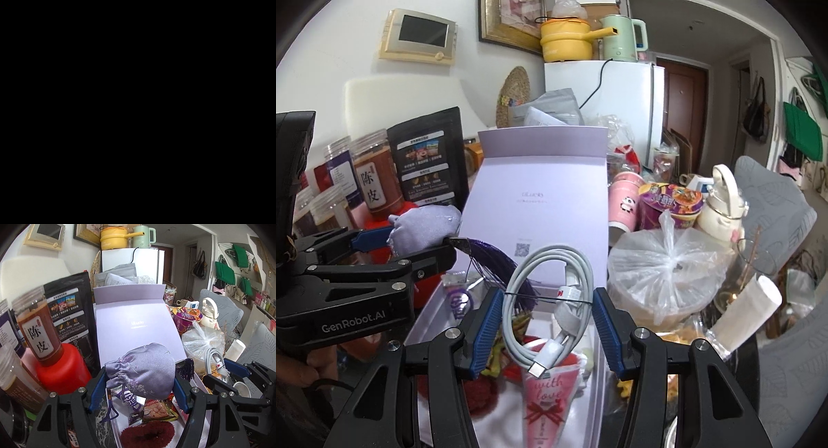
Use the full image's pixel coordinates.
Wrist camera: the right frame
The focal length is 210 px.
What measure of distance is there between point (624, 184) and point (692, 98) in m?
3.497

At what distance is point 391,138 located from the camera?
24.8 centimetres

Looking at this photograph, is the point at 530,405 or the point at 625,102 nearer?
the point at 530,405

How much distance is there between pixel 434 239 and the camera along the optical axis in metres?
0.128

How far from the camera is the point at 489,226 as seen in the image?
0.978ft

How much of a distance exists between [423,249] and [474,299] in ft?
0.462

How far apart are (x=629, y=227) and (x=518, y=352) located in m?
0.321

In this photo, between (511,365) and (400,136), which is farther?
(400,136)

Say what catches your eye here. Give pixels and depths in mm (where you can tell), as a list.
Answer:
- coiled cable [548, 286]
- pouch [424, 225]: 129 mm
- knotted plastic bag [665, 272]: 207 mm
- pink cone-shaped packet [543, 403]: 161 mm
- box [542, 179]: 325 mm

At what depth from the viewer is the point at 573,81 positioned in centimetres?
70.0

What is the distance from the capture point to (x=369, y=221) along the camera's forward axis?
223 mm

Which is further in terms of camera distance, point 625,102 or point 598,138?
point 625,102

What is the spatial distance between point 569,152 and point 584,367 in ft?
1.035

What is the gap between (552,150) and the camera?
1.113 feet

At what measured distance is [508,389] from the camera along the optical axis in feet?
0.639

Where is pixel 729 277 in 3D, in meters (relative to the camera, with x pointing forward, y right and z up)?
(0.252, 0.301, -0.071)

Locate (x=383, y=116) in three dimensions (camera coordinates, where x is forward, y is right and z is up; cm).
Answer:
(29.8, -35.1, 25.5)

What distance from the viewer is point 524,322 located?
22.1 centimetres
